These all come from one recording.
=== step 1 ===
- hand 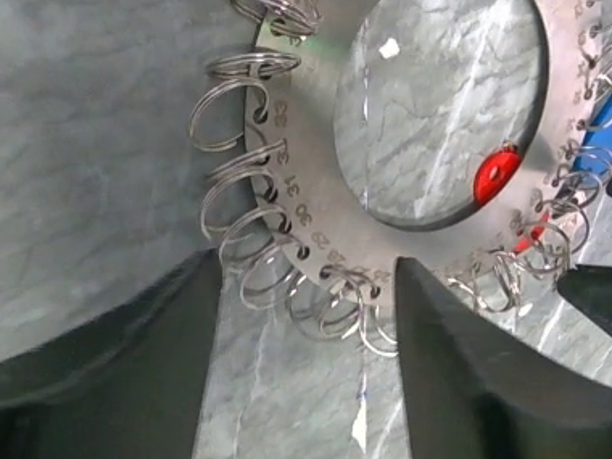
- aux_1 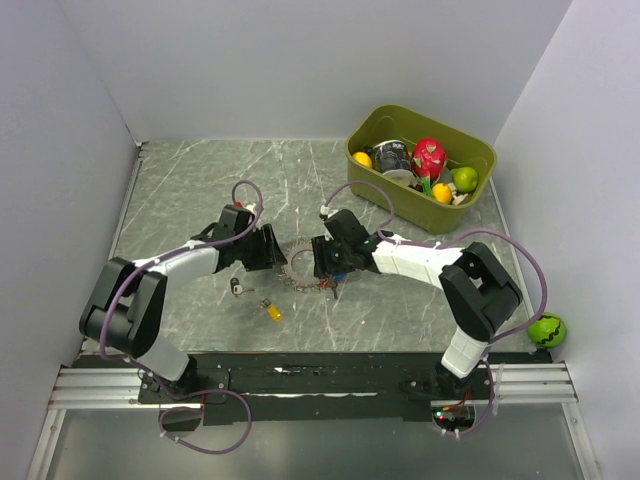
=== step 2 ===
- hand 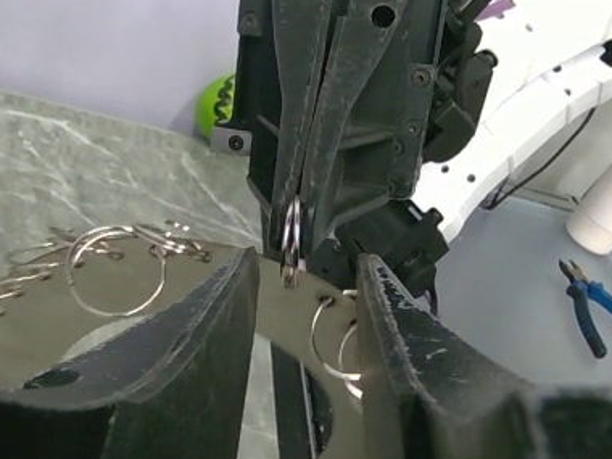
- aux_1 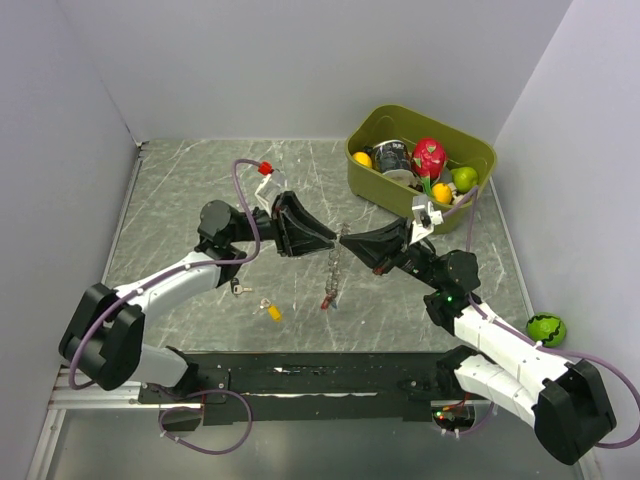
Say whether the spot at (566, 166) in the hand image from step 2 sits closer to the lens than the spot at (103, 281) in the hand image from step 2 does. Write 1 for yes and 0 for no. 0
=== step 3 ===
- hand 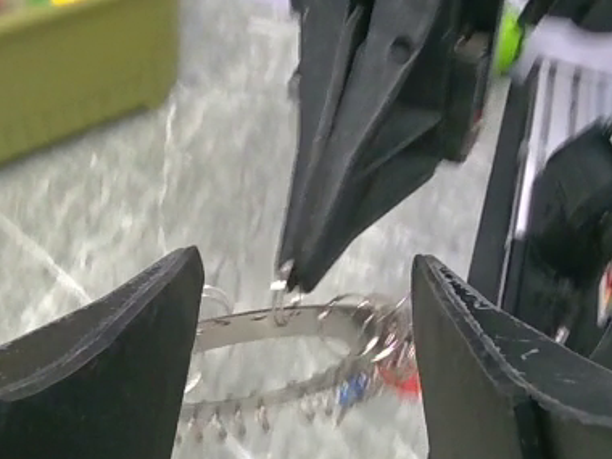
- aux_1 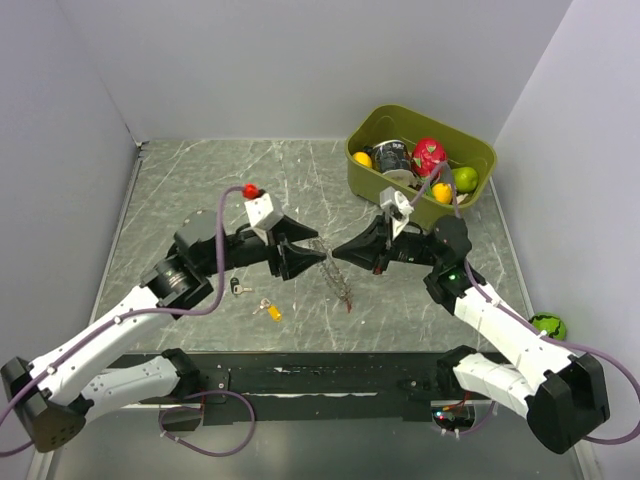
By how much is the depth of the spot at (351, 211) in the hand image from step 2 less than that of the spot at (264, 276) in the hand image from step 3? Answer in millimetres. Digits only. 333
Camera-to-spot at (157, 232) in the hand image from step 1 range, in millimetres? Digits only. 164
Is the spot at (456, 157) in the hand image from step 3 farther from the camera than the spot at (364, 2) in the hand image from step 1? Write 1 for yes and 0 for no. 1
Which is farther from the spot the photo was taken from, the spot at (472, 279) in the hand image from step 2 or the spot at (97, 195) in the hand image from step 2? spot at (472, 279) in the hand image from step 2
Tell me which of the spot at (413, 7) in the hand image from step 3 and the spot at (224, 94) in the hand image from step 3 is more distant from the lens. spot at (224, 94) in the hand image from step 3
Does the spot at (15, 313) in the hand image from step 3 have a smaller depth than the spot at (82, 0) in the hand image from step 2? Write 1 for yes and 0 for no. 1
